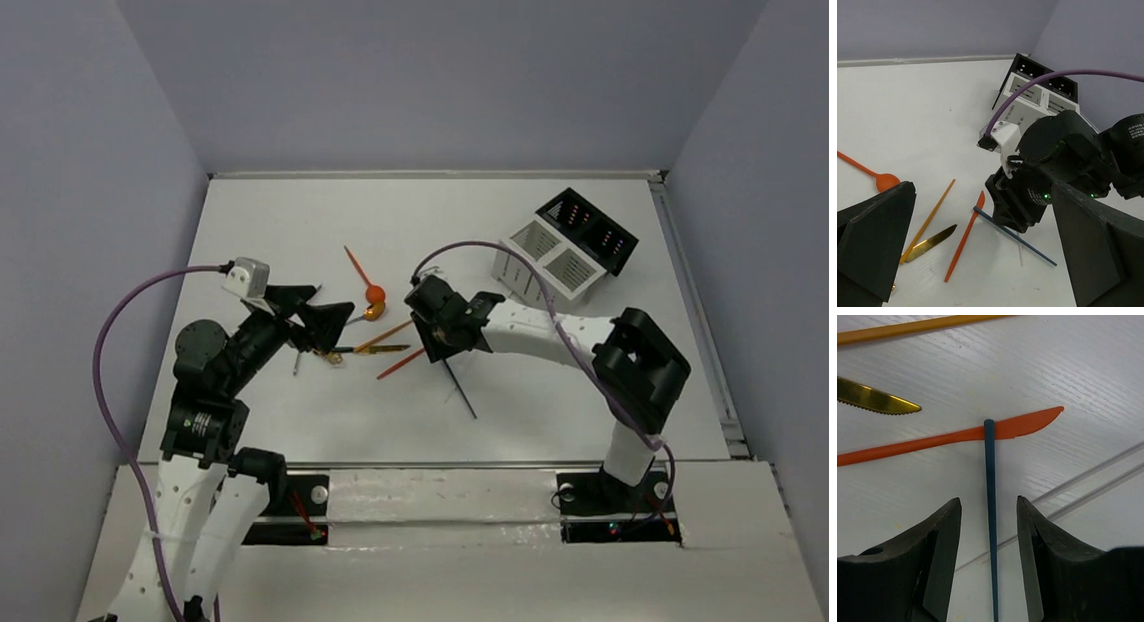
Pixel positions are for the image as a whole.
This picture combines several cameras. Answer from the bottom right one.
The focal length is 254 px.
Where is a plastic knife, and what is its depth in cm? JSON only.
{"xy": [919, 445], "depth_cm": 17.2}
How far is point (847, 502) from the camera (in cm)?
18.6
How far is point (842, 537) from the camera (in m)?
0.196
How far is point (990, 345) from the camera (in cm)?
15.3
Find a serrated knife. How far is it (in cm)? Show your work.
Location: (853, 392)
Opposite edges: (849, 404), (857, 383)
Size in the image = √((857 - 849)² + (404 - 383)²) = 22 px
True size ≈ 1.5 cm
Distance from the camera = focal length · true size / size in the image = 254 · 1.5 / 22 = 17.3 cm
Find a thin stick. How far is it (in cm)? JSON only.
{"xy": [990, 475], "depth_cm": 18.1}
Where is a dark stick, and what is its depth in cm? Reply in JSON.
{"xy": [989, 462], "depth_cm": 17.7}
